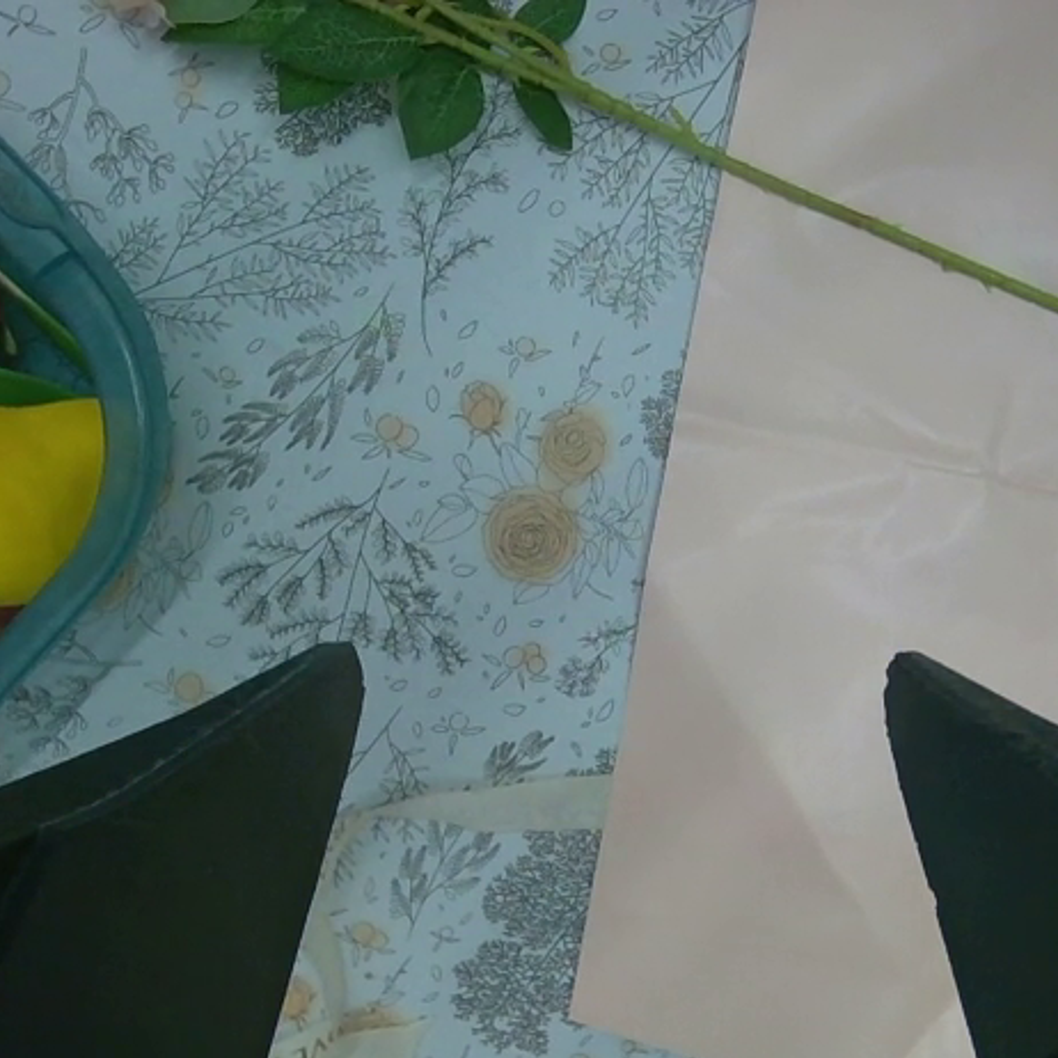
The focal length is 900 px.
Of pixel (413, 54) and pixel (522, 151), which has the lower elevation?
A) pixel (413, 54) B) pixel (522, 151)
B
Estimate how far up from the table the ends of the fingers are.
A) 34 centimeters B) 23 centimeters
B
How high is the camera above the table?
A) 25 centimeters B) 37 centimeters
B
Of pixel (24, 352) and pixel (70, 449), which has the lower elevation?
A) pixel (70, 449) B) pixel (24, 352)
B
